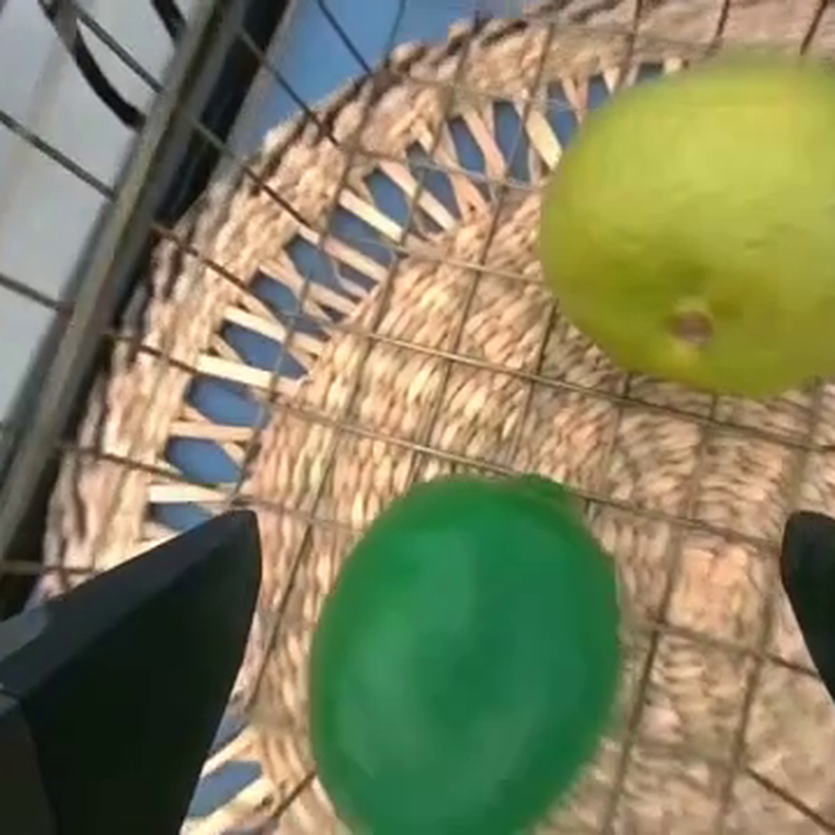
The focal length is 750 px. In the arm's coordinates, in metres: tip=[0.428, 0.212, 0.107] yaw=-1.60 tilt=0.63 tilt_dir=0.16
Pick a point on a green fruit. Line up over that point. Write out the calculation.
Green fruit: at (460, 650)
Spot straight below the gripper: (537, 579)
Gap right in the picture ≈ -0.017 m
Gap up in the picture ≈ -0.014 m
Picture right, in the arm's axes = (cos(yaw), sin(yaw)) = (cos(-1.60), sin(-1.60)) = (-0.029, -1.000)
Picture up, in the arm's axes = (-sin(yaw), cos(yaw)) = (1.000, -0.029)
Move = gap right × picture right + gap up × picture up = -0.017 × (-0.029, -1.000) + (-0.014) × (1.000, -0.029) = (-0.014, 0.017) m
New position = tip + move = (0.428, 0.212) + (-0.014, 0.017) = (0.414, 0.229) m
Distance to move = √((-0.014)² + 0.017²) = 0.022 m
Already lined up (within 0.02 m)? 0.022 ≥ 0.02, so no
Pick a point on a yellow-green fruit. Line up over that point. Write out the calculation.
Yellow-green fruit: at (727, 221)
Spot straight below the gripper: (537, 579)
Gap right in the picture ≈ 0.041 m
Gap up in the picture ≈ 0.068 m
Picture right, in the arm's axes = (cos(yaw), sin(yaw)) = (cos(-1.60), sin(-1.60)) = (-0.029, -1.000)
Picture up, in the arm's axes = (-sin(yaw), cos(yaw)) = (1.000, -0.029)
Move = gap right × picture right + gap up × picture up = 0.041 × (-0.029, -1.000) + 0.068 × (1.000, -0.029) = (0.067, -0.043) m
New position = tip + move = (0.428, 0.212) + (0.067, -0.043) = (0.495, 0.169) m
Distance to move = √(0.067² + (-0.043)²) = 0.080 m
Already lined up (within 0.02 m)? 0.080 ≥ 0.02, so no
